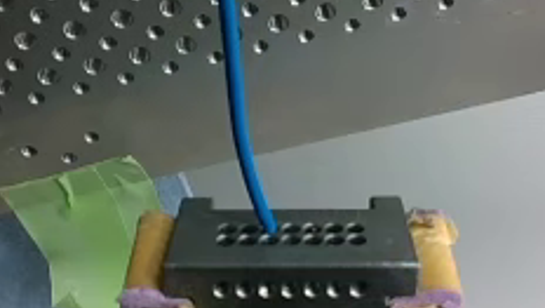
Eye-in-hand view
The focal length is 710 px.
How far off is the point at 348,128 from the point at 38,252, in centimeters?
19
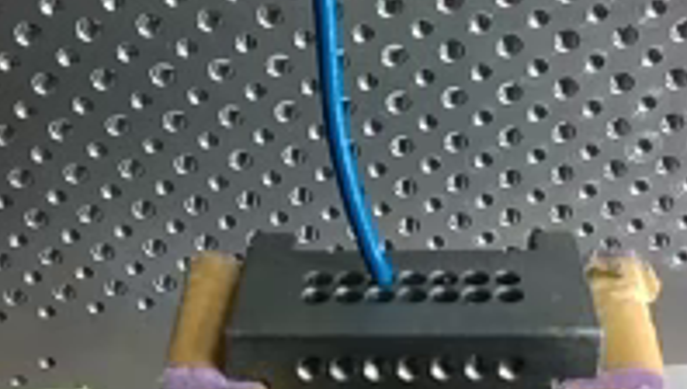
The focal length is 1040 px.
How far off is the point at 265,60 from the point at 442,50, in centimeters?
6
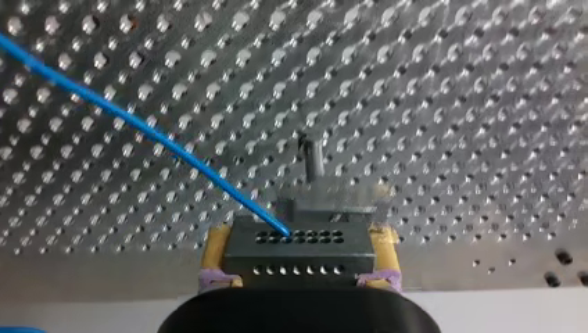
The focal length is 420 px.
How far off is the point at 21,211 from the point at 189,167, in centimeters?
13
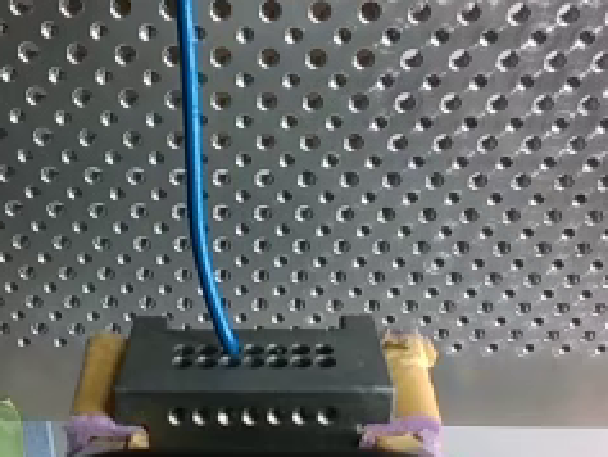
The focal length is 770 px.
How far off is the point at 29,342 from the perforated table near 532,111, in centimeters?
28
